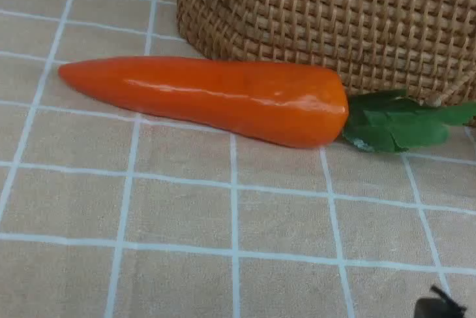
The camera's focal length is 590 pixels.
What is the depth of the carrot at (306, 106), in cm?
31.3
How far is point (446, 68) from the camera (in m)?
0.31
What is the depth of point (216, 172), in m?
0.30
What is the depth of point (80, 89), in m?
0.30
